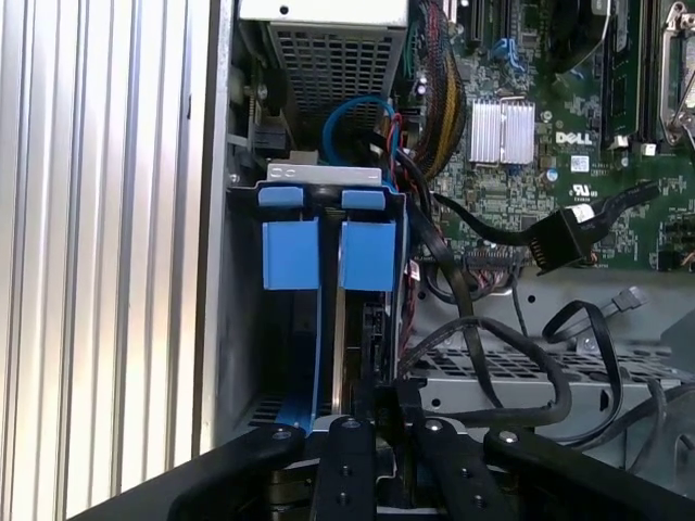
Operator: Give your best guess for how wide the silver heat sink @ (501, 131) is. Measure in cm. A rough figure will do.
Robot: I'd estimate 4 centimetres.
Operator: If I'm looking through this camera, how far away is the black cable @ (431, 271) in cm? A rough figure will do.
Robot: I'd estimate 30 centimetres.
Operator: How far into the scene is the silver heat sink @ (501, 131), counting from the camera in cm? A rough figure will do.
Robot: Roughly 29 centimetres from the viewpoint.
